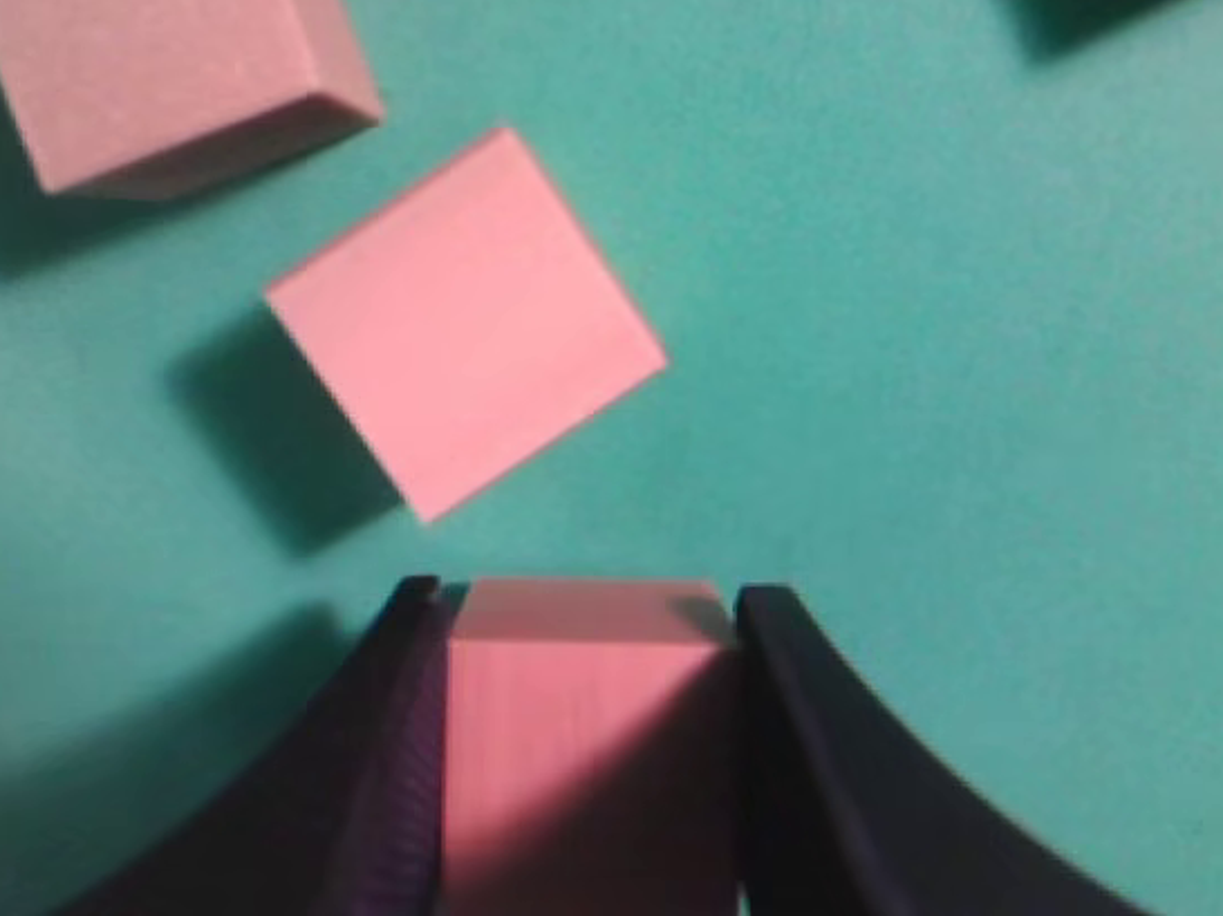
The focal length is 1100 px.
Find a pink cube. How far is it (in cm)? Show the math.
Pixel: (467, 323)
Edge pixels: (344, 408), (588, 242)
Span in pixels = √((588 - 344)² + (408 - 242)²) = 295 px
Actual span ≈ 3.0 cm
Depth = focal length × actual span / span in pixels = 1100 × 3.0 / 295 = 11.2 cm
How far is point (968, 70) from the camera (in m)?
0.137
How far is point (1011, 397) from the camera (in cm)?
14.0
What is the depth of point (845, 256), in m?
0.139
